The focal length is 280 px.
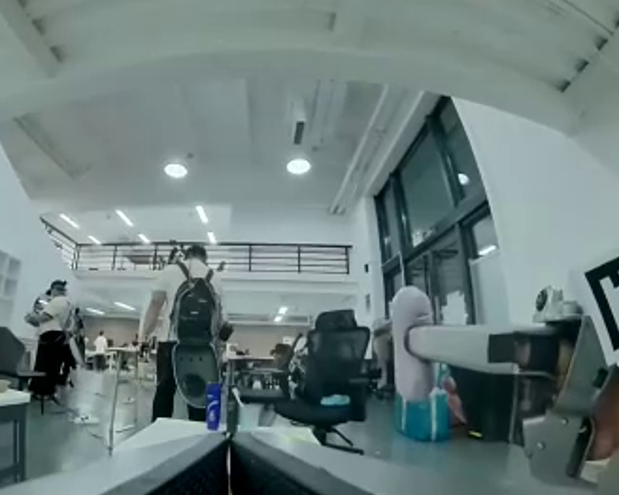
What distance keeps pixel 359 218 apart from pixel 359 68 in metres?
5.422

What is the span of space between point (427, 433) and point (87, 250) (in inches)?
301.54

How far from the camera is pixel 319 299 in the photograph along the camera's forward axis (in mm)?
6780

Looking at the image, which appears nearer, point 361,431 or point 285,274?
point 361,431

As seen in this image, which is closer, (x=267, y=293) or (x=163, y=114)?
(x=163, y=114)

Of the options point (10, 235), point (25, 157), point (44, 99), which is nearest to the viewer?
point (44, 99)

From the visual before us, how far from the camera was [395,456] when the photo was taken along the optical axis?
74.24 inches

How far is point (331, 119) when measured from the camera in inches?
211.22

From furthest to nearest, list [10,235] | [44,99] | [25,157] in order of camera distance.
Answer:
[25,157], [10,235], [44,99]

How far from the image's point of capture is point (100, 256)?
228.63 inches

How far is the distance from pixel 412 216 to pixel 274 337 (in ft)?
13.333

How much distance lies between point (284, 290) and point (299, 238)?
134.0 centimetres

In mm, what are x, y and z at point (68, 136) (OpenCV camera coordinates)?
(-4847, -2624, 4561)

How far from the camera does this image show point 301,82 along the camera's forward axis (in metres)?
4.610

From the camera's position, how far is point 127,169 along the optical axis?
19.273 ft

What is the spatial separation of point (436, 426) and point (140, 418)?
281.7 centimetres

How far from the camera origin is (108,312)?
5699mm

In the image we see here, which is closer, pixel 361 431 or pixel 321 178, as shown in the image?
pixel 361 431

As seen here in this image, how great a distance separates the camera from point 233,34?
4.549ft

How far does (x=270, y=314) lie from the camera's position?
22.618 ft

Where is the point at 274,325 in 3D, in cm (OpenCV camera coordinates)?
(-80.7, 191.2, 679.6)

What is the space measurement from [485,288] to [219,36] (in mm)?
3681

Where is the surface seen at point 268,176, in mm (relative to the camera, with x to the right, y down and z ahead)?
(-935, -1733, 6936)
